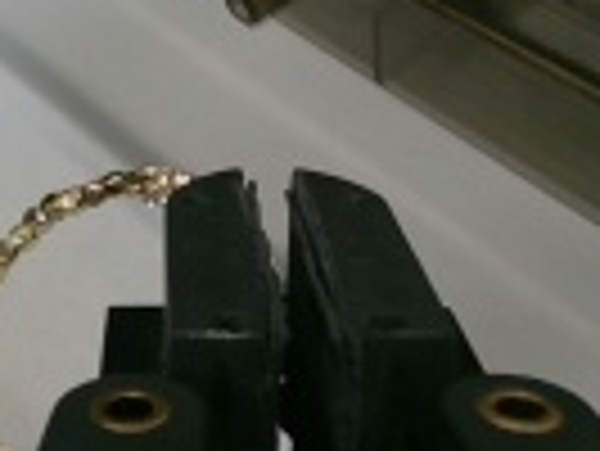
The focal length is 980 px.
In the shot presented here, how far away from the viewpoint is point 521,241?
24.4 centimetres

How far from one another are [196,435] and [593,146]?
9.9 centimetres

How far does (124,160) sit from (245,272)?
18.3 centimetres

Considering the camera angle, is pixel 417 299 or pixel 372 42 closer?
pixel 417 299

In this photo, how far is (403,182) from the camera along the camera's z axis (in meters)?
0.255

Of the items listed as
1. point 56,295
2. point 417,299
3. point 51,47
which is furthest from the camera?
point 51,47

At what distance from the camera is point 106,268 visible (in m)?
0.243

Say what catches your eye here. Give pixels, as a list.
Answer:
- thin gold chain bracelet (6, 277)

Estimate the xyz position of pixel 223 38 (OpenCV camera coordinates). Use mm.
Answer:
(-23, -55, 287)

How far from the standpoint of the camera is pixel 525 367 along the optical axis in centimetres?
22.5

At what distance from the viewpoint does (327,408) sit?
3.26 inches

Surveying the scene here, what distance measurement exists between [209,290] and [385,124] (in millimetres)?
189

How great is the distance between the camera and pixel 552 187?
165mm

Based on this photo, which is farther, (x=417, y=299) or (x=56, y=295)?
(x=56, y=295)

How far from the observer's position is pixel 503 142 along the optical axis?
0.544 ft

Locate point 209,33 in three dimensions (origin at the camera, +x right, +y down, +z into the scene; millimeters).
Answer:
(-27, -57, 288)

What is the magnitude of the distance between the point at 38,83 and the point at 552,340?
15.7 cm

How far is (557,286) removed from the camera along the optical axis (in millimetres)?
237
